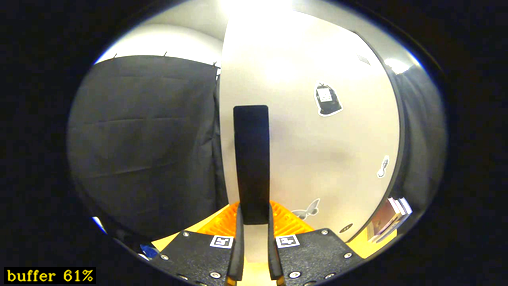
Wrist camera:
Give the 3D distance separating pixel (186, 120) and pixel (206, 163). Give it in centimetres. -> Approx. 49.7 centimetres
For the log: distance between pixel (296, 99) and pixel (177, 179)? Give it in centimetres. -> Approx. 104.1 centimetres
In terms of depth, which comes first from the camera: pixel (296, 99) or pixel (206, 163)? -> Pixel (296, 99)
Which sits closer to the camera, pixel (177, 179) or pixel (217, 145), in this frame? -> Pixel (177, 179)
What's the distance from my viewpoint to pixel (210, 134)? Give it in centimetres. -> Approx. 117.3 centimetres
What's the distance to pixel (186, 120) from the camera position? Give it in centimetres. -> Approx. 95.4 centimetres
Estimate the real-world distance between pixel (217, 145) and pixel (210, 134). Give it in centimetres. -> Approx. 14.5 centimetres
